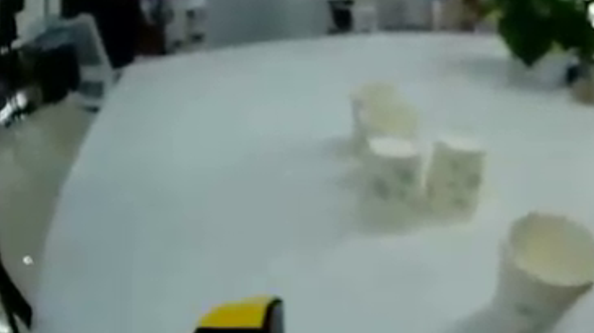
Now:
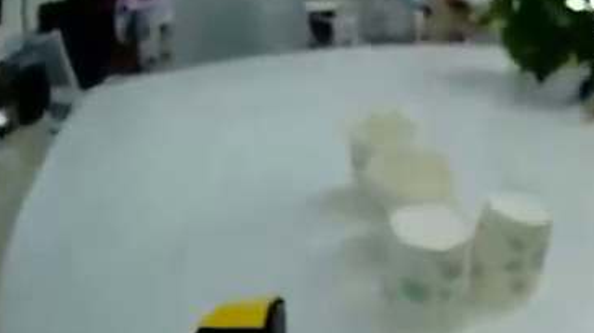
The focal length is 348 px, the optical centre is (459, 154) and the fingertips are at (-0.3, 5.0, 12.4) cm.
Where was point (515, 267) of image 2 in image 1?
[454, 185]
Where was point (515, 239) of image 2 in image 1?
[454, 163]
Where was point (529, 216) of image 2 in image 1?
[467, 146]
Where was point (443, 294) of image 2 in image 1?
[400, 194]
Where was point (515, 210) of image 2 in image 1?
[457, 143]
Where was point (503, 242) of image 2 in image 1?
[447, 166]
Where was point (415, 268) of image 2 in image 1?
[382, 173]
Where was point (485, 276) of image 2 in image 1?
[435, 193]
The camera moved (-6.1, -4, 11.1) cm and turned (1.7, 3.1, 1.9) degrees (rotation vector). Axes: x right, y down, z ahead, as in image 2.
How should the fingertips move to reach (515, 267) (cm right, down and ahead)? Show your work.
Same point in image 1: (454, 185)
Lens distortion: small
Without the rotation = (454, 185) rotated by (-1.7, -3.1, -1.9) degrees = (436, 196)
Shift in x = 436 − 515 = -79 px
Pixels from centre = 436 − 459 = -23 px
Depth = (focal length × move right − pixels from centre × move ahead) ÷ shift = (348 × (-6.1) − (-23) × 11.1) ÷ (-79) = (-2122.8 − (-255.3)) ÷ (-79) = -1867.5 ÷ (-79) = 23.6 cm
Right of the camera ≈ 3.9 cm
Down from the camera ≈ 8.0 cm
From the fingertips = (right, down, depth) − fingertips = (3.9, 8.0, 23.6) − (-0.3, 5.0, 12.4) = (4.2, 3.0, 11.2) cm
Between the fingers? no
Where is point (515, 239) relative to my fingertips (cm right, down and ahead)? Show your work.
Same point in image 1: (454, 163)
Lens distortion: small
Without the rotation = (454, 163) rotated by (-1.7, -3.1, -1.9) degrees = (436, 174)
Shift in x = 436 − 515 = -79 px
Pixels from centre = 436 − 459 = -23 px
Depth = (focal length × move right − pixels from centre × move ahead) ÷ shift = (348 × (-6.1) − (-23) × 11.1) ÷ (-79) = (-2122.8 − (-255.3)) ÷ (-79) = -1867.5 ÷ (-79) = 23.6 cm
Right of the camera ≈ 3.9 cm
Down from the camera ≈ 5.9 cm
From the fingertips = (right, down, depth) − fingertips = (3.9, 5.9, 23.6) − (-0.3, 5.0, 12.4) = (4.2, 0.9, 11.2) cm
Between the fingers? no
